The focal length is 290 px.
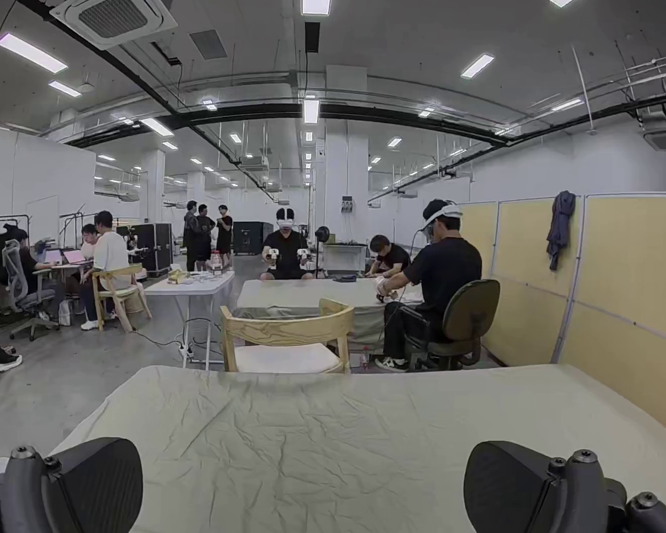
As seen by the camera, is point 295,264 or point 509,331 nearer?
point 509,331

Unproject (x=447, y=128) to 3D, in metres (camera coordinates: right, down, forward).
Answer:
(2.707, -3.263, 6.016)

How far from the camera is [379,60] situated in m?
5.806

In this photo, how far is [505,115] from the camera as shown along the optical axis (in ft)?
23.323

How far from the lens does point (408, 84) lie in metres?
6.724

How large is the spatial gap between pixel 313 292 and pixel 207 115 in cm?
533.7

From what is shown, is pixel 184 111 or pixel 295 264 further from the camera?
pixel 184 111

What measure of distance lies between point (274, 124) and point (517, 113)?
7.354 m

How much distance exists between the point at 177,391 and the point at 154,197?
759.5 centimetres

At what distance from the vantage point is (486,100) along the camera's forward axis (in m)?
6.879

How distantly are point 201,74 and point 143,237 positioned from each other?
4.419 meters

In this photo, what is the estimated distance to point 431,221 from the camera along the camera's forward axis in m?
1.739

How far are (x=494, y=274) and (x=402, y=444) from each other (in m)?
2.172

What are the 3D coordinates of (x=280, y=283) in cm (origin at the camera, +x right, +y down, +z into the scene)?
(-50.1, 16.4, 272.2)

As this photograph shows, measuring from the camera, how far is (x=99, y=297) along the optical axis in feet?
7.682

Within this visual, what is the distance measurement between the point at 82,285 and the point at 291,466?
129.42 inches

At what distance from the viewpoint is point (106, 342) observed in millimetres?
2140

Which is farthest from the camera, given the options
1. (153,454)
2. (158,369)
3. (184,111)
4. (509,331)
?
(184,111)

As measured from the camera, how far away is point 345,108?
563.1 centimetres

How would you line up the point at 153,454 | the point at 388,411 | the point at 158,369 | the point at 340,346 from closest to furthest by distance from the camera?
the point at 153,454, the point at 388,411, the point at 158,369, the point at 340,346

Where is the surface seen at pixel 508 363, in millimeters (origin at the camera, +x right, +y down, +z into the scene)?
(1445, 733, 1972)

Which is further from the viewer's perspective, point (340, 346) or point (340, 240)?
point (340, 240)

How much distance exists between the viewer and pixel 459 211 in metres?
1.676
